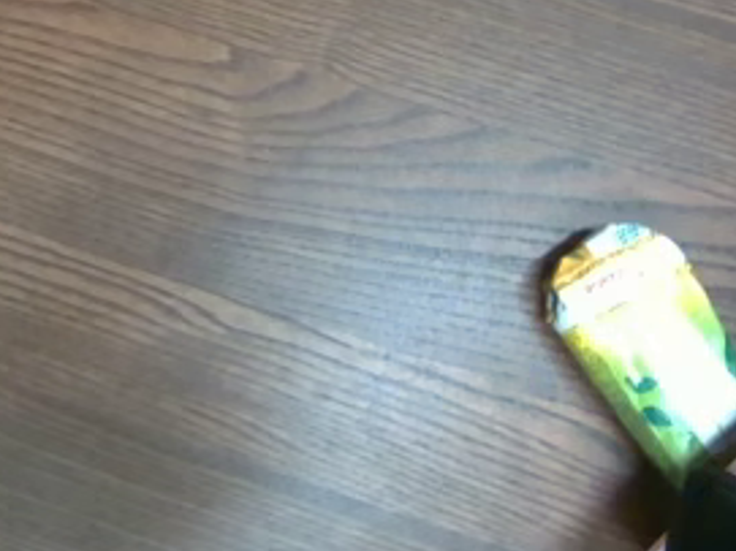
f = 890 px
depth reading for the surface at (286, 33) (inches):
18
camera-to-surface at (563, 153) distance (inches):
18
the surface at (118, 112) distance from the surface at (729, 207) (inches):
12
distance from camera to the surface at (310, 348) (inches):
17
